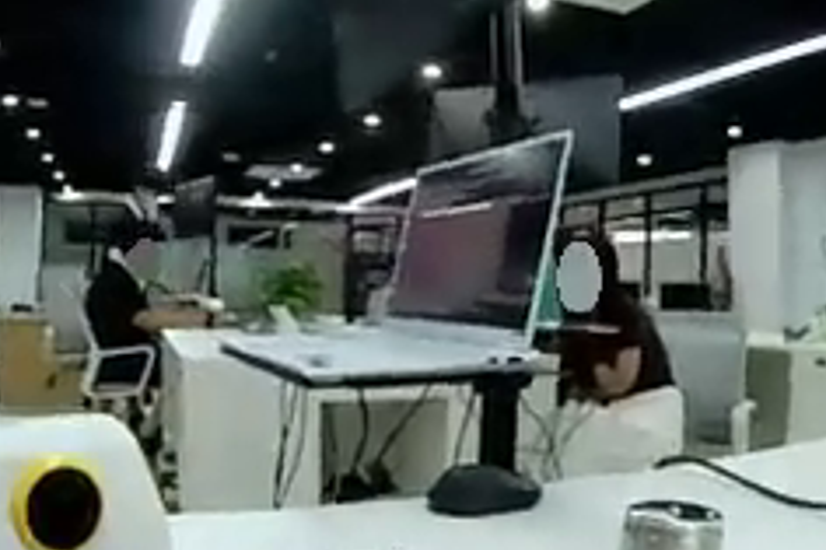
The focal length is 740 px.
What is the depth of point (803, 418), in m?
3.101
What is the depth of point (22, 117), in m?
5.819
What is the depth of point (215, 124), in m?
5.735
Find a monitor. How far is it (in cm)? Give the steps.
Position in the image: (481, 211)
Edges: (459, 324), (495, 152)
Apparent span = √((495 - 459)² + (324 - 152)²) = 176 px
True span ≈ 21.2 cm
Distance from the camera = focal length × true span / apparent span = 740 × 21.2 / 176 = 89.1 cm
